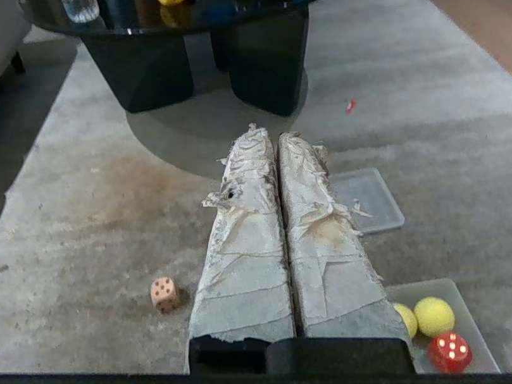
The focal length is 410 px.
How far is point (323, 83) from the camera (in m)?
1.355
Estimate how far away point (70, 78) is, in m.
1.588
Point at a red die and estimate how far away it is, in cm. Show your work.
Position in the image: (449, 351)
Edge pixels: (436, 366), (463, 339)
Apparent span = sqrt((463 - 436)^2 + (366 - 339)^2) = 38 px
Real span ≈ 6.2 cm
Depth = focal length * real span / apparent span = 410 * 6.2 / 38 = 66.9 cm
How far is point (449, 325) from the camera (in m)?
0.679
